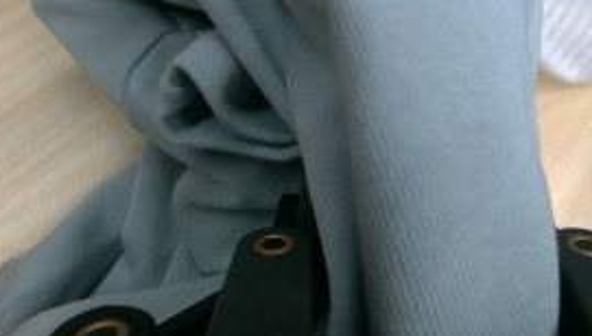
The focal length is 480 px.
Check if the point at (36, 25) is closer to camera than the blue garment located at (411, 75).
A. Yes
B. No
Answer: B
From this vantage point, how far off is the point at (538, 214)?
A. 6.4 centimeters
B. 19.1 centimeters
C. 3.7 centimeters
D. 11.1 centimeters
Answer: A
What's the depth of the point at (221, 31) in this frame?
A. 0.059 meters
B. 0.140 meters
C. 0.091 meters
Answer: C
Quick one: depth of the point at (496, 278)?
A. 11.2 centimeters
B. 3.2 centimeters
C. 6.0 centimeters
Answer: C
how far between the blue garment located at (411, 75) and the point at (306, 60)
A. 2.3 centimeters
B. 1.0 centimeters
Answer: A
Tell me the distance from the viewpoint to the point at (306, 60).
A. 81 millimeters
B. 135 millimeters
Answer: A
